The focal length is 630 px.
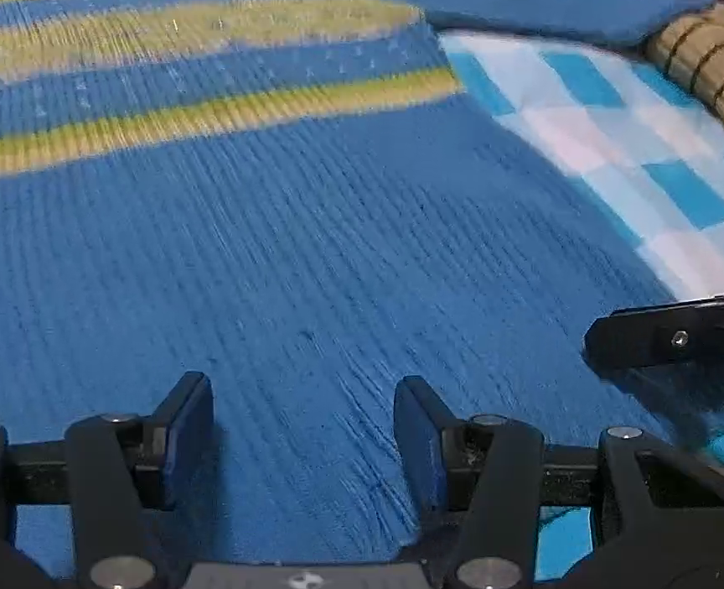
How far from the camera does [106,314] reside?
0.19 m

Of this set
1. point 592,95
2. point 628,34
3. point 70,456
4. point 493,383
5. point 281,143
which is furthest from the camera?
point 628,34

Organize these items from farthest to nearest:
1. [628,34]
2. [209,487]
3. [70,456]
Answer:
1. [628,34]
2. [209,487]
3. [70,456]

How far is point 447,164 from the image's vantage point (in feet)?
0.94

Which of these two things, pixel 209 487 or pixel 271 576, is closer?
pixel 271 576

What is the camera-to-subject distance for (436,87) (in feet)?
1.08

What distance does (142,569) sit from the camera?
62mm

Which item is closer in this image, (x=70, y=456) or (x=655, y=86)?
(x=70, y=456)

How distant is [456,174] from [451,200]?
0.072 ft

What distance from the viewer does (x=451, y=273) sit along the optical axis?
9.39 inches

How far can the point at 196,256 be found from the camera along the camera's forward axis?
21.2 cm

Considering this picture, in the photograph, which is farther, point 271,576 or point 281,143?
point 281,143

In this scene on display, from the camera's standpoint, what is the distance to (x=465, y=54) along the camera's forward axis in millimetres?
373

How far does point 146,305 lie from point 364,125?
145 mm

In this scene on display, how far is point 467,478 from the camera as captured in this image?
10.5 cm

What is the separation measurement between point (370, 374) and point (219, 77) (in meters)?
0.17

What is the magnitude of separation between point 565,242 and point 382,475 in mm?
145

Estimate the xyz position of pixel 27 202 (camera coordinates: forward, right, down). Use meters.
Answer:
(0.211, -0.126, -0.033)

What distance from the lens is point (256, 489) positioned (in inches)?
6.48

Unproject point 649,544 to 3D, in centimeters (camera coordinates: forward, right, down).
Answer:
(6.6, 3.5, 3.0)

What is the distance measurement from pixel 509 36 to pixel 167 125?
10.49 inches

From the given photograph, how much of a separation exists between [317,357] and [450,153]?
0.461 feet

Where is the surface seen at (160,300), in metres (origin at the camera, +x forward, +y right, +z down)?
(0.197, -0.065, 0.003)
